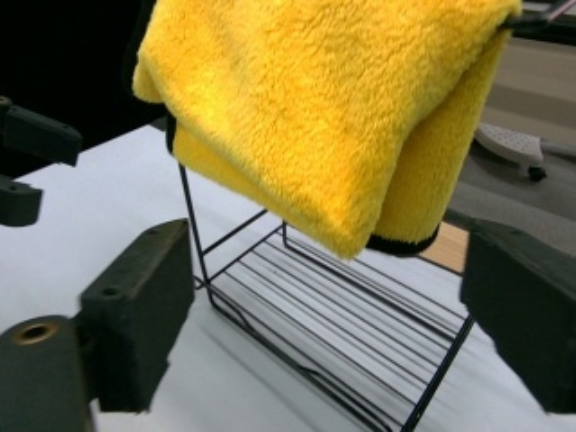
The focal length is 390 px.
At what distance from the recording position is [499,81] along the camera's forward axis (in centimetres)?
122.1

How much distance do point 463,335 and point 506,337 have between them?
0.726 ft

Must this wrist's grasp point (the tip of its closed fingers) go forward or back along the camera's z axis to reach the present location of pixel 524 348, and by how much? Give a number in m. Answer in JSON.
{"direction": "back", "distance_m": 0.025}

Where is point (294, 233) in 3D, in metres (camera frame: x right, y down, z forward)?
(0.007, 0.019, 0.446)

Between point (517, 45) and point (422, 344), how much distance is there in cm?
115.8

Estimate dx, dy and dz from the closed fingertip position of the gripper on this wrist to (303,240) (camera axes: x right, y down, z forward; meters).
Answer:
(0.007, 0.021, 0.324)

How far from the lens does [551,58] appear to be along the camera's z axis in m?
1.101

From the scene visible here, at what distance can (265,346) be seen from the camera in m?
0.331

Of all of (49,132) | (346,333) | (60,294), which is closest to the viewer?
(49,132)

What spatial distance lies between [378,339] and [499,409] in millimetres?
100

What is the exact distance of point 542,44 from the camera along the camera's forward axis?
1.094 meters

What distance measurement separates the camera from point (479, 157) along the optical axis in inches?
68.40

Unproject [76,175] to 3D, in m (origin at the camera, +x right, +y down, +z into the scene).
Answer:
(-0.295, -0.057, 0.548)

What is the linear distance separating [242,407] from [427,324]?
0.173m

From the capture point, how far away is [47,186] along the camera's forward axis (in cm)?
52.8

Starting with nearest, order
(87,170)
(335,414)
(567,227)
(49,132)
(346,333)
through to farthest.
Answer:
(49,132)
(335,414)
(346,333)
(87,170)
(567,227)

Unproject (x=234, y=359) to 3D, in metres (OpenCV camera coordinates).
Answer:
(-0.044, 0.118, 0.323)

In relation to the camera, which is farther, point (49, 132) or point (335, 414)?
point (335, 414)

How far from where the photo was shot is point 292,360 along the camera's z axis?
0.320 metres

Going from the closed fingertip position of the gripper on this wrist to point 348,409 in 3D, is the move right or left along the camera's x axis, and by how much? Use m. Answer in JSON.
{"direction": "right", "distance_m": 0.035}

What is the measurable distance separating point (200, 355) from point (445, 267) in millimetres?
253

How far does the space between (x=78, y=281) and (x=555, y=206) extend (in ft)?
5.323

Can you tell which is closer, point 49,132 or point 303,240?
point 49,132

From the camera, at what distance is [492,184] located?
61.92 inches

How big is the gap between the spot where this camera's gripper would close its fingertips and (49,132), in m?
0.222

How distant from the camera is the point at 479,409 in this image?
0.943 ft

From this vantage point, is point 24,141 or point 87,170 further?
point 87,170
